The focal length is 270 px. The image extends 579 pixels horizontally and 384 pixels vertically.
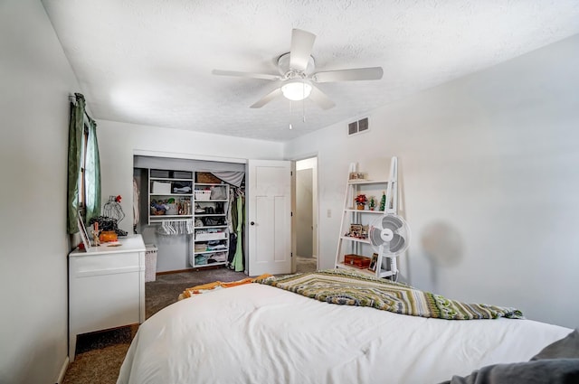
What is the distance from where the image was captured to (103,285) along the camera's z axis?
7.45 ft

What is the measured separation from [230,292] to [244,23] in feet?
5.32

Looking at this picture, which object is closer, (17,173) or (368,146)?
(17,173)

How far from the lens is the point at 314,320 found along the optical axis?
127cm

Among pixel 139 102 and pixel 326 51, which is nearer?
pixel 326 51

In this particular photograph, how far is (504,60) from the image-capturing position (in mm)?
2094

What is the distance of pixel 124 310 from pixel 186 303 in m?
1.31

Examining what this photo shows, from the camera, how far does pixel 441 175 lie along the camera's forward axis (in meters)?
2.54

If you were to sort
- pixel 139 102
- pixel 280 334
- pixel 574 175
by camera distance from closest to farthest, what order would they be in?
pixel 280 334
pixel 574 175
pixel 139 102

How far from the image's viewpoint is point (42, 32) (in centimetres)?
149

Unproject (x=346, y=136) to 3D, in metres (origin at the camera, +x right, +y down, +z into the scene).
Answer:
(0.77, -0.74, 3.62)

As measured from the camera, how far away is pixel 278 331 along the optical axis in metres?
1.16

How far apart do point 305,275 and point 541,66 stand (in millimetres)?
2272

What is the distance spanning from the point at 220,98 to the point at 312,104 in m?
1.00

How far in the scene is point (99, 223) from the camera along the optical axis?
115 inches

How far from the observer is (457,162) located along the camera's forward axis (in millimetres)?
2412

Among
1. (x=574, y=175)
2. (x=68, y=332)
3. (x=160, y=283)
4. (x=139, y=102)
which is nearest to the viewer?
(x=574, y=175)

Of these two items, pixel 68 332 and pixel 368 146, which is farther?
pixel 368 146

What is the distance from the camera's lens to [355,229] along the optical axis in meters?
3.28

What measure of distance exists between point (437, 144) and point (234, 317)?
92.6 inches

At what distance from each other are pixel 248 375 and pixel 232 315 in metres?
0.43

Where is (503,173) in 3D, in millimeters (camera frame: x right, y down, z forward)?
(1670, -141, 2109)

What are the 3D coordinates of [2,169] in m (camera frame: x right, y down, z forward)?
(-1.13, -0.09, 1.07)
